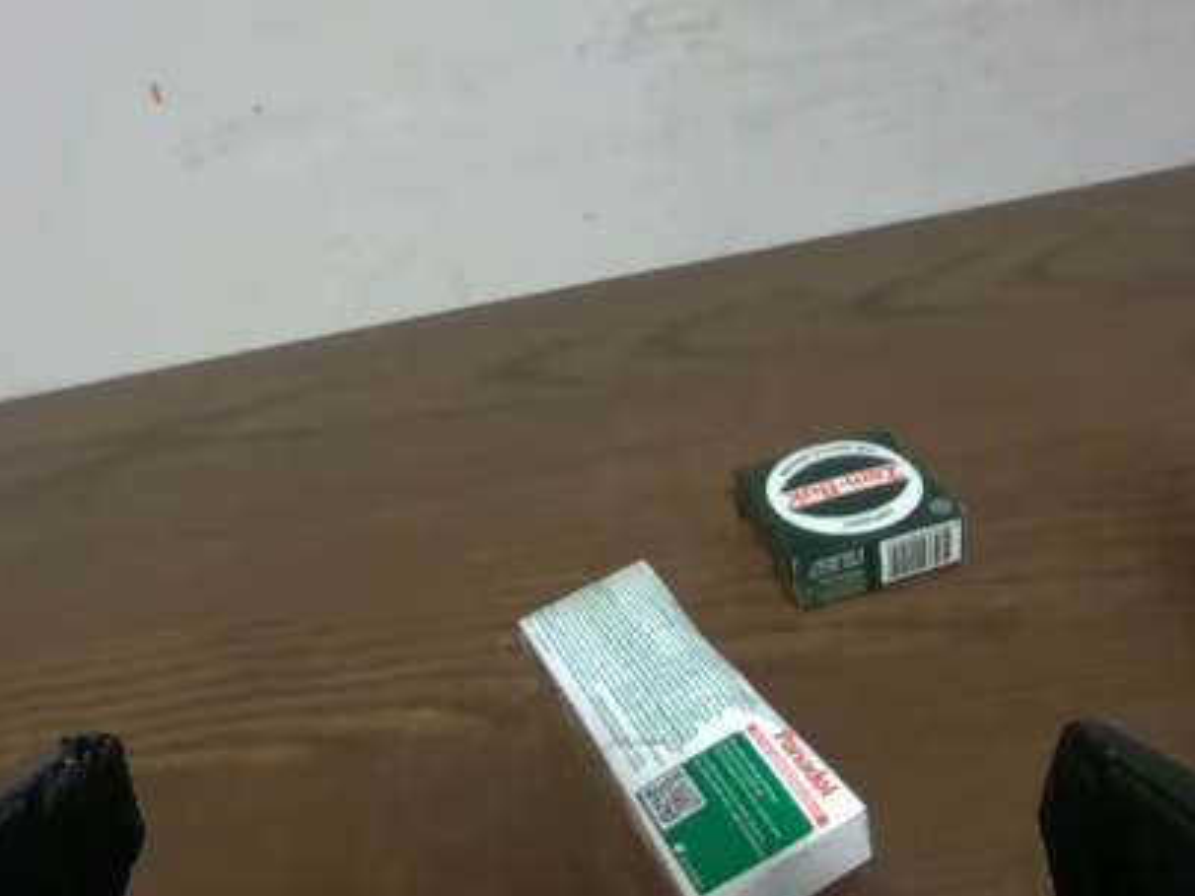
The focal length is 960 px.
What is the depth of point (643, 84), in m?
0.55
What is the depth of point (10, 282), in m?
0.60
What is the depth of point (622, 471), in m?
0.43
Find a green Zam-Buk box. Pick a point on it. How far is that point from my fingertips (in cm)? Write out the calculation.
Where the fingertips would meet: pixel (556, 776), depth ~ 9.5 cm
Green Zam-Buk box: pixel (859, 518), depth ~ 33.5 cm
Forward = object depth - fingertip depth = 33.5 - 9.5 = 24.0 cm
Right of the fingertips ~ 10.3 cm
Down from the fingertips ~ -0.5 cm
Total distance = sqrt(forward**2 + right**2 + down**2) = sqrt(24.0**2 + 10.3**2 + (-0.5)**2) = 26.1 cm
